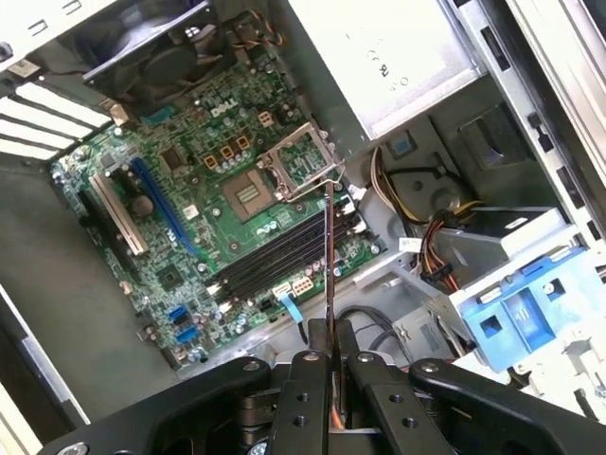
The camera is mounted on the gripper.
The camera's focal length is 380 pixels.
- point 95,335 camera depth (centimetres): 30.9
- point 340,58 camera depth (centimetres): 22.2
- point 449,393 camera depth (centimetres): 9.7
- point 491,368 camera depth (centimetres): 22.4
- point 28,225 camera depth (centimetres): 30.8
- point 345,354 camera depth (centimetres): 12.8
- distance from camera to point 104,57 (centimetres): 22.6
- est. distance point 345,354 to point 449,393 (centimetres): 3.9
